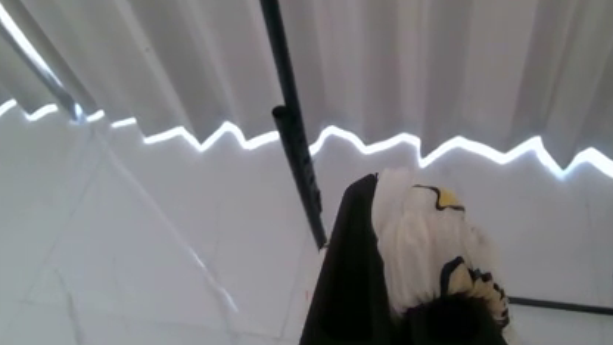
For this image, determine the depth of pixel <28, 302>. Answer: about 1.38 meters
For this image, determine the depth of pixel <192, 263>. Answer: about 1.39 meters
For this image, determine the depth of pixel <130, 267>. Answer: about 1.41 meters
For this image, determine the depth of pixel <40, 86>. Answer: about 1.71 meters
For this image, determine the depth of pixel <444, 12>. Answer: about 1.18 meters
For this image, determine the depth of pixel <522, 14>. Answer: about 1.13 meters
